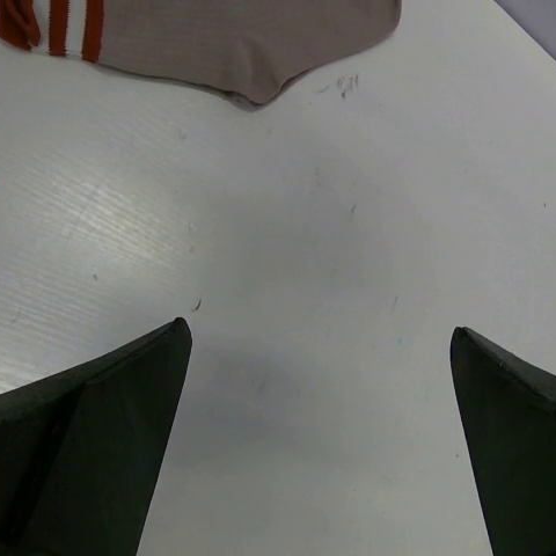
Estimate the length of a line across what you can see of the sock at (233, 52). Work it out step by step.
True size ≈ 23.4 cm
Opposite edges: (34, 52), (359, 52)
Apparent size = 359 - 34 = 325 px
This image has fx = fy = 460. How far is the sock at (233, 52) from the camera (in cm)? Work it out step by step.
Distance = focal length * true size / apparent size = 460 * 23.4 / 325 = 33.1 cm
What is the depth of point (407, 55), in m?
0.400
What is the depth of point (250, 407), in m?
0.346
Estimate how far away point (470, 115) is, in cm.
43.0
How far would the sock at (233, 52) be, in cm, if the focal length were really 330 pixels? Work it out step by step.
Distance = focal length * true size / apparent size = 330 * 23.4 / 325 = 23.8 cm
